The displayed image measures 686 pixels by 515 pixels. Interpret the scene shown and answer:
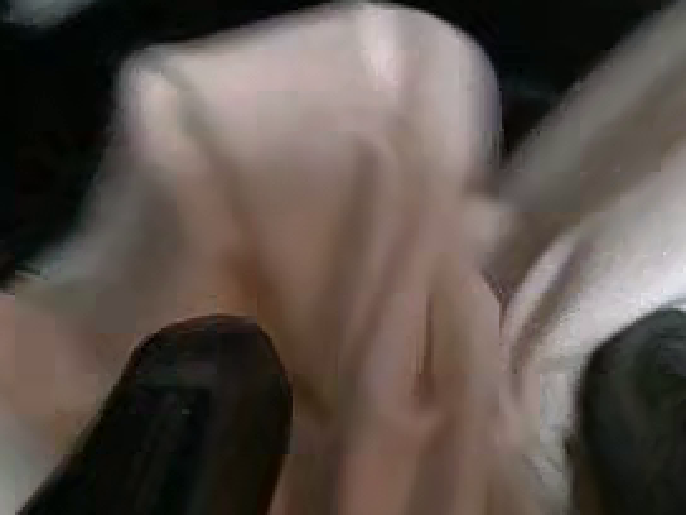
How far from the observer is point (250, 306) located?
0.366 ft

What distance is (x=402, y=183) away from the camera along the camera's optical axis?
110 mm

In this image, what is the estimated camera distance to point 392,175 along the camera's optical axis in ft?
0.366

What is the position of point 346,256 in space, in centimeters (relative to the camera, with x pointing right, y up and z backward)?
(0.0, 0.0, -10.7)

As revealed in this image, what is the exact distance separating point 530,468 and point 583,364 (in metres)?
0.010

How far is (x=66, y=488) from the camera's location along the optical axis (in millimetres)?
71

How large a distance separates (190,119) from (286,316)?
32 mm

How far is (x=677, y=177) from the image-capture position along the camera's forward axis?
0.094 meters

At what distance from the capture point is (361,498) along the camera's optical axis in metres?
0.090

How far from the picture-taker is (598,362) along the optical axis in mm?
90

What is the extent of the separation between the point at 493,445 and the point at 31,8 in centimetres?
23.5

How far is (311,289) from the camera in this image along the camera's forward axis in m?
0.108

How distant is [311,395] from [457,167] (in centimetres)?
2.9

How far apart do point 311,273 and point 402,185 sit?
0.013 meters

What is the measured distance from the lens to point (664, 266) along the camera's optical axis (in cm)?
9.1

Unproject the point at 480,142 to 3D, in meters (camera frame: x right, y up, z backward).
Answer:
(0.015, 0.013, -0.114)

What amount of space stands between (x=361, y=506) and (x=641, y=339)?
0.092ft

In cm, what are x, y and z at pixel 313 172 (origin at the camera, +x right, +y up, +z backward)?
(-0.3, 1.0, -11.7)
